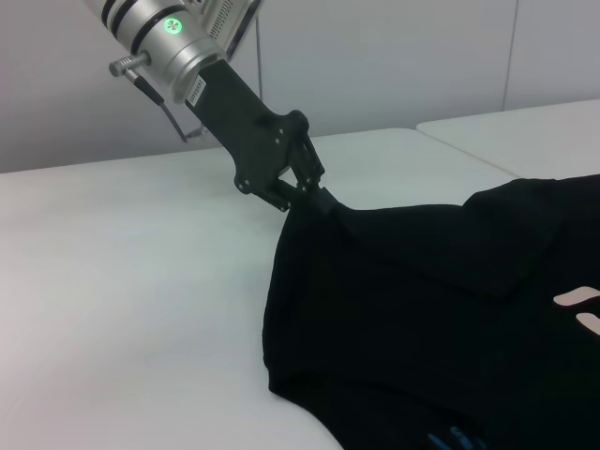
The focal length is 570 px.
Prompt: distance camera point 34,57
Don't use digits.
Response: six hundred seventy-seven millimetres

Prompt: checking depth order, point 534,33 or point 423,231 nearer the camera?
Response: point 423,231

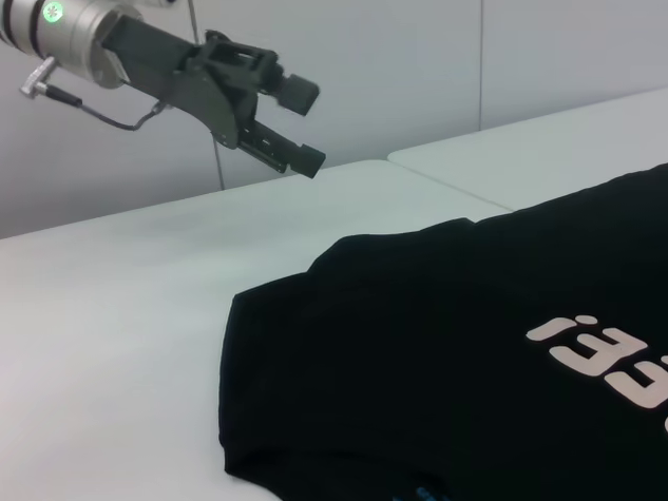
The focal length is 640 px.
Prompt: distance camera point 415,259
Don't use digits.
Response: five hundred twenty-two millimetres

Prompt: checking depth order, point 321,175 or point 425,215 nearer the camera?
Response: point 425,215

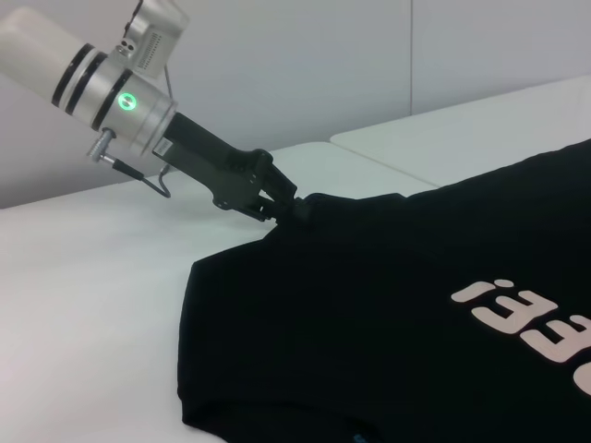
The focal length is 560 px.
Prompt: distance camera point 159,125
Don't use digits.
Response: four hundred sixty-six millimetres

